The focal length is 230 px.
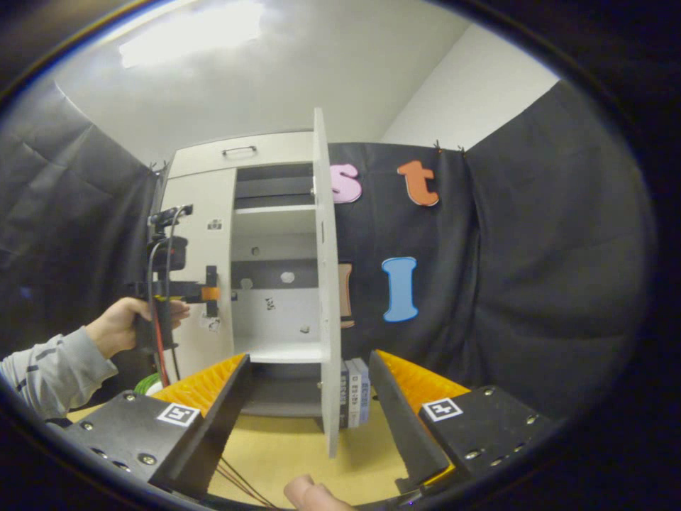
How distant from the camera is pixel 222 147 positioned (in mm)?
574

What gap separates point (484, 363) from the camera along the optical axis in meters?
0.85

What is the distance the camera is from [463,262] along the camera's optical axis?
98.8cm

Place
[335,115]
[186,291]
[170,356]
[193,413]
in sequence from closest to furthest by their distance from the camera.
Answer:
[193,413]
[186,291]
[170,356]
[335,115]

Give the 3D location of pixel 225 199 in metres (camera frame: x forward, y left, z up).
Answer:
(0.547, 0.310, 0.179)

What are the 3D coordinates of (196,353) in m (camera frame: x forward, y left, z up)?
(0.470, 0.378, -0.302)

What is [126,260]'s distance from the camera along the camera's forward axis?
2.500ft

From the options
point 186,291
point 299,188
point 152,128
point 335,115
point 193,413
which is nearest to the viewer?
point 193,413

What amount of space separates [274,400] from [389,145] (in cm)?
145.0

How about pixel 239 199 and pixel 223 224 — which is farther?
pixel 239 199

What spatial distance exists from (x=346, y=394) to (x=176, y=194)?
0.85 metres

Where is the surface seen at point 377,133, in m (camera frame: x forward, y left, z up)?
(2.646, -0.567, 1.867)

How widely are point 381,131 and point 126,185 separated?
2918 mm

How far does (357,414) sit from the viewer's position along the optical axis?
1.785 ft

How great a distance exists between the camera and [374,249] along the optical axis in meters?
0.98

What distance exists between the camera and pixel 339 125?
2408 millimetres

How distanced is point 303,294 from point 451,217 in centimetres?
82.3

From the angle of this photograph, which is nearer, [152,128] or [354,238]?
[354,238]

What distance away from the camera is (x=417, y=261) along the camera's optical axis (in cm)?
99.6

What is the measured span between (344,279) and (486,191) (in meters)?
0.90

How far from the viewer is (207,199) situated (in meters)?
0.54

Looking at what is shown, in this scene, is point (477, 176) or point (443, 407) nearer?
point (443, 407)

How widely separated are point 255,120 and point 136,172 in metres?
1.67
